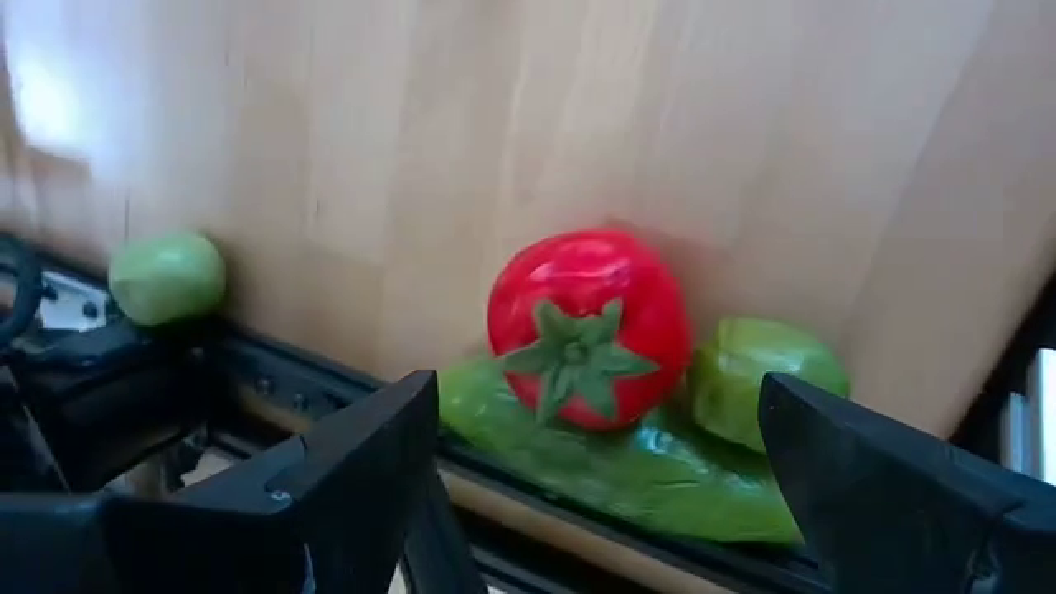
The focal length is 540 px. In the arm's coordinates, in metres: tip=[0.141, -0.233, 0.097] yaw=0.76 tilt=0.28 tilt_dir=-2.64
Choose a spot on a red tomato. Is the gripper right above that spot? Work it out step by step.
Red tomato: pixel (588, 327)
Where the gripper would land: (620, 310)
Error right in the image ≈ -0.009 m
Error up in the image ≈ -0.005 m
Image right, in the arm's axes = (cos(yaw), sin(yaw)) = (cos(0.76), sin(0.76)) = (0.725, 0.689)
Image up, in the arm's axes = (-sin(yaw), cos(yaw)) = (-0.689, 0.725)
Move = error right × image right + error up × image up = -0.009 × (0.725, 0.689) + (-0.005) × (-0.689, 0.725) = (-0.003, -0.010) m
Goal = tip + move = (0.141, -0.233) + (-0.003, -0.010) = (0.138, -0.243) m
Distance to move = √((-0.003)² + (-0.010)²) = 0.010 m
Lined up (within 0.02 m)? 0.010 < 0.02, so yes
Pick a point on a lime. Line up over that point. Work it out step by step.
Lime: pixel (736, 367)
Where the gripper would land: (620, 310)
Error right in the image ≈ 0.038 m
Error up in the image ≈ -0.021 m
Image right, in the arm's axes = (cos(yaw), sin(yaw)) = (cos(0.76), sin(0.76)) = (0.725, 0.689)
Image up, in the arm's axes = (-sin(yaw), cos(yaw)) = (-0.689, 0.725)
Move = error right × image right + error up × image up = 0.038 × (0.725, 0.689) + (-0.021) × (-0.689, 0.725) = (0.042, 0.011) m
Goal = tip + move = (0.141, -0.233) + (0.042, 0.011) = (0.183, -0.222) m
Distance to move = √(0.042² + 0.011²) = 0.043 m
Lined up to begin with (within 0.02 m)? 0.043 ≥ 0.02, so no
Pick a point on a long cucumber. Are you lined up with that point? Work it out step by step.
Long cucumber: pixel (619, 466)
Where the gripper would land: (620, 310)
Error right in the image ≈ 0.001 m
Error up in the image ≈ -0.063 m
Image right, in the arm's axes = (cos(yaw), sin(yaw)) = (cos(0.76), sin(0.76)) = (0.725, 0.689)
Image up, in the arm's axes = (-sin(yaw), cos(yaw)) = (-0.689, 0.725)
Move = error right × image right + error up × image up = 0.001 × (0.725, 0.689) + (-0.063) × (-0.689, 0.725) = (0.044, -0.045) m
Goal = tip + move = (0.141, -0.233) + (0.044, -0.045) = (0.185, -0.278) m
Distance to move = √(0.044² + (-0.045)²) = 0.063 m
Lined up (within 0.02 m)? 0.063 ≥ 0.02, so no
